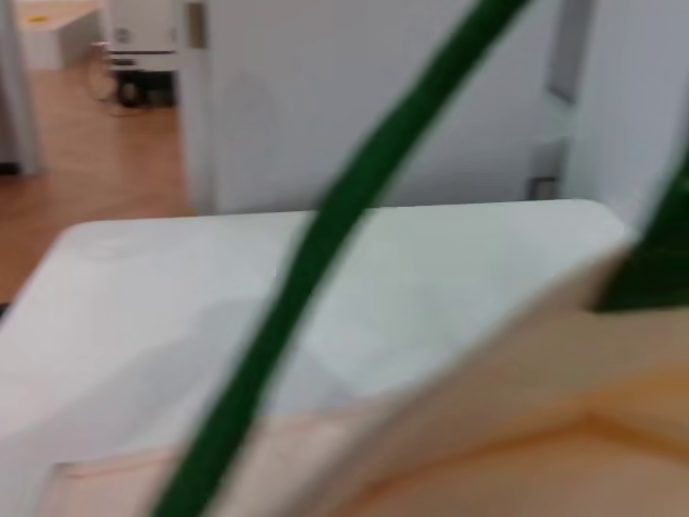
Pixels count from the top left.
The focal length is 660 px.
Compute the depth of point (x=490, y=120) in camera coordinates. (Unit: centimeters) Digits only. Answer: 75.6
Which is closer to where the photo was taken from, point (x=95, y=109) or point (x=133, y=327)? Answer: point (x=133, y=327)
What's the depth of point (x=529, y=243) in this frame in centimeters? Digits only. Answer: 66.2
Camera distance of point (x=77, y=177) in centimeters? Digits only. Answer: 255.4
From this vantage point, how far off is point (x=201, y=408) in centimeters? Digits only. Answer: 44.7
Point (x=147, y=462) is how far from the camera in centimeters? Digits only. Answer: 40.1
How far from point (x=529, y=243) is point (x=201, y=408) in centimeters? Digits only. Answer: 37.4
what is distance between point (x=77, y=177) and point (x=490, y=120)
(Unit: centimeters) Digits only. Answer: 216.0
